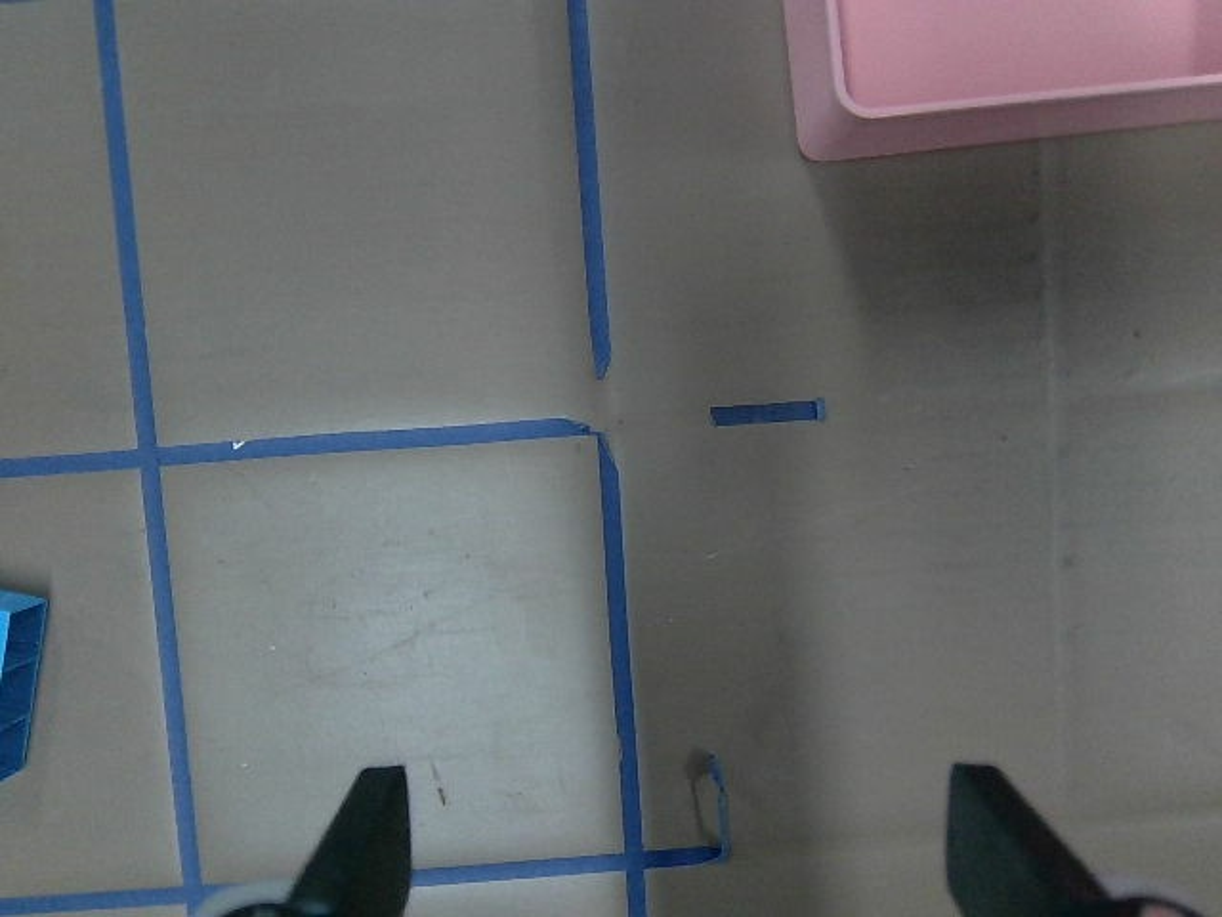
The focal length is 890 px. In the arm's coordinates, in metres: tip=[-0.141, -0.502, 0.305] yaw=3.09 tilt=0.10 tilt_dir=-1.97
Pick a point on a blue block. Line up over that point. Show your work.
Blue block: pixel (23, 612)
Where the gripper would land: (625, 556)
Offset right in the picture ≈ -0.309 m
Offset up in the picture ≈ -0.021 m
Picture right, in the arm's axes = (cos(yaw), sin(yaw)) = (cos(3.09), sin(3.09)) = (-0.999, 0.052)
Picture up, in the arm's axes = (-sin(yaw), cos(yaw)) = (-0.052, -0.999)
Move = offset right · picture right + offset up · picture up = -0.309 · (-0.999, 0.052) + (-0.021) · (-0.052, -0.999) = (0.310, 0.005) m
Target = tip + move = (-0.141, -0.502) + (0.310, 0.005) = (0.169, -0.497) m
Distance to move = √(0.310² + 0.005²) = 0.310 m
Lined up to begin with (within 0.02 m)? 0.310 ≥ 0.02, so no
